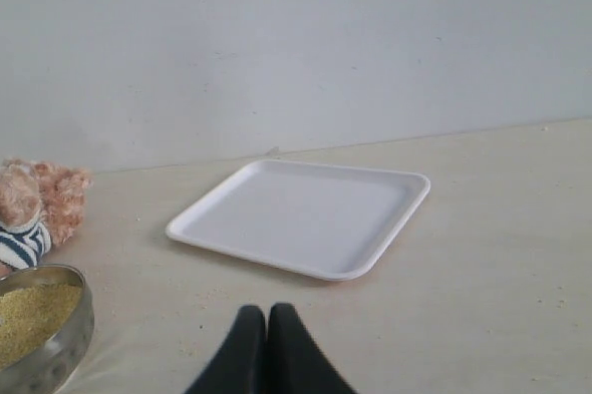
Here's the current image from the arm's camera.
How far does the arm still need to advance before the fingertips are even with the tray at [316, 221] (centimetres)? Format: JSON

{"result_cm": 39.0}

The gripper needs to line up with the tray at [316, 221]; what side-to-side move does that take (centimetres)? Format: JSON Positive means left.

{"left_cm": -5.7}

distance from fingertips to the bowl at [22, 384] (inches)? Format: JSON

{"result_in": 12.0}

